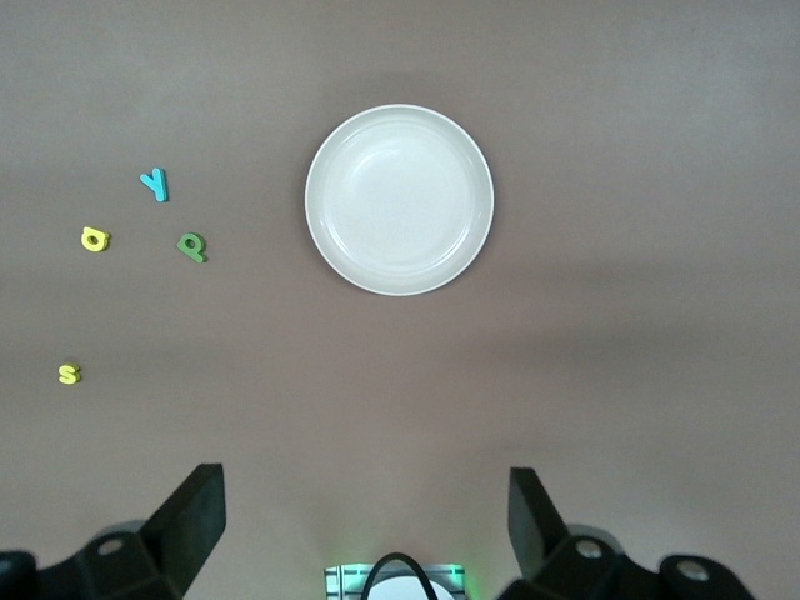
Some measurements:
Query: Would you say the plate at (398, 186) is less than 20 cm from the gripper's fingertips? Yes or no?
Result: No
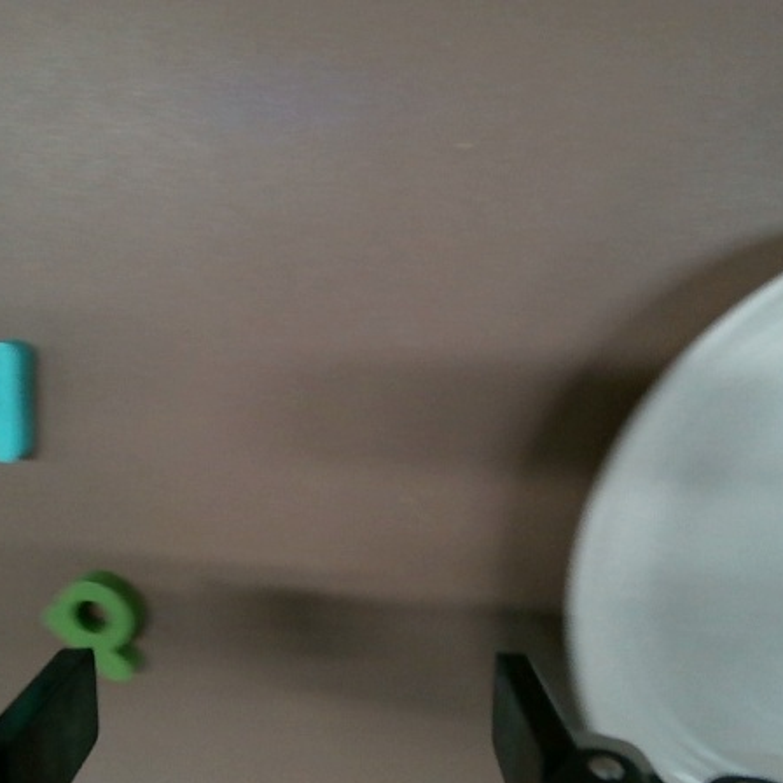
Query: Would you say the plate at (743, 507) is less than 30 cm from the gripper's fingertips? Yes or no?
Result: Yes
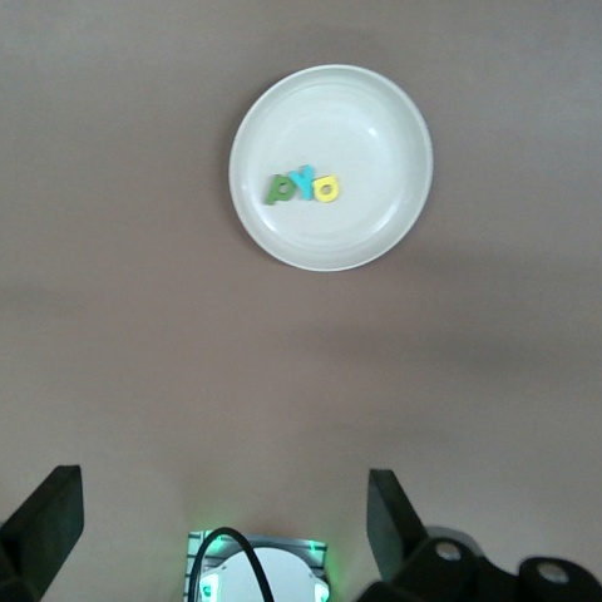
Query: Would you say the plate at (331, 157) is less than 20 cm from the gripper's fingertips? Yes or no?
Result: No
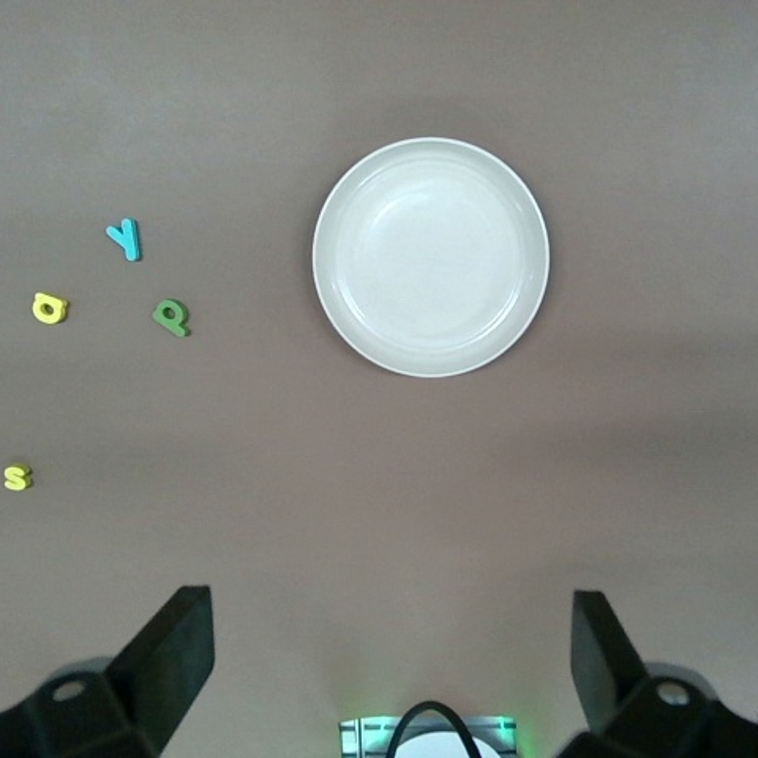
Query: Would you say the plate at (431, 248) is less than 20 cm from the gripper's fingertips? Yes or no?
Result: No
